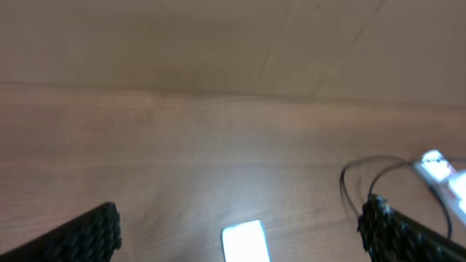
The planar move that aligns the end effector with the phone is 1.8 centimeters right and 27.7 centimeters down.
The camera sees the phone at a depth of 41.6 centimeters.
